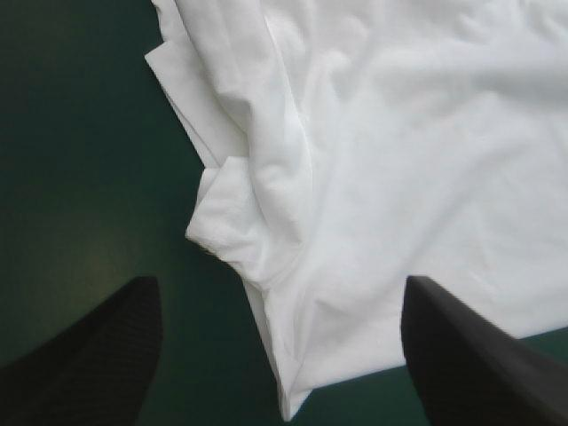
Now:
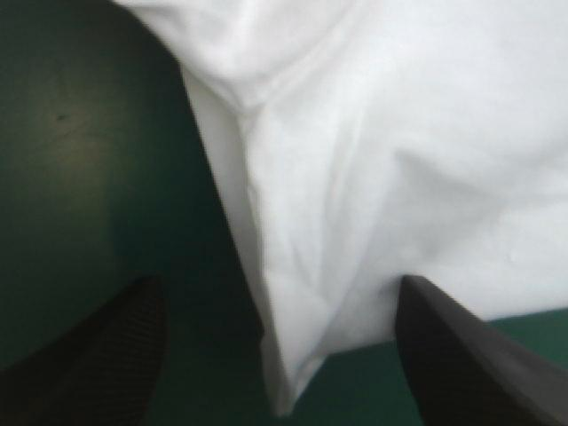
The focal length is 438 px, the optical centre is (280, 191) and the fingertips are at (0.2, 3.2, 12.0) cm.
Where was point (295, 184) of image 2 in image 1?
[282, 316]
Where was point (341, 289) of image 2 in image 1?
[301, 356]
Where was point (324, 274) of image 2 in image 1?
[295, 350]
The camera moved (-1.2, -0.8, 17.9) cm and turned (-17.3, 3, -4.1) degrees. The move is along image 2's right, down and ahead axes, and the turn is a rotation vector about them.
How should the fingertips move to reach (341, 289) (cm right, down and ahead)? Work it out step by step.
Same point in image 1: (301, 356)
Lens distortion: small
Without the rotation = (301, 356) rotated by (17.3, -3, 4.1) degrees = (271, 217)
Shift in y = 217 - 289 = -72 px
Pixels from centre = 217 - 191 = 26 px
Depth = (focal length * move down - pixels from centre * move ahead) / shift = (438 * (-0.8) - 26 * 17.9) / (-72) = (-350.4 - 465.4) / (-72) = -815.8 / (-72) = 11.3 cm
Right of the camera = (x - centre x) * depth / focal length = (341 - 280) * 11.3 / 438 = 1.6 cm
Down from the camera = (y - centre y) * depth / focal length = (289 - 191) * 11.3 / 438 = 2.5 cm
From the fingertips = (right, down, depth) - fingertips = (1.6, 2.5, 11.3) - (0.2, 3.2, 12.0) = (1.4, -0.7, -0.7) cm
Between the fingers? yes
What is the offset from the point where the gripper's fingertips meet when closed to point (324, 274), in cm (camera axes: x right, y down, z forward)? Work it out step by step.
Same point in image 1: (295, 350)
Lens distortion: small
Without the rotation = (295, 350) rotated by (17.3, -3, 4.1) degrees = (266, 211)
Shift in y = 211 - 274 = -63 px
Pixels from centre = 211 - 191 = 20 px
Depth = (focal length * move down - pixels from centre * move ahead) / shift = (438 * (-0.8) - 20 * 17.9) / (-63) = (-350.4 - 358) / (-63) = -708.4 / (-63) = 11.2 cm
Right of the camera = (x - centre x) * depth / focal length = (324 - 280) * 11.2 / 438 = 1.1 cm
Down from the camera = (y - centre y) * depth / focal length = (274 - 191) * 11.2 / 438 = 2.1 cm
From the fingertips = (right, down, depth) - fingertips = (1.1, 2.1, 11.2) - (0.2, 3.2, 12.0) = (0.9, -1.1, -0.8) cm
Between the fingers? maybe
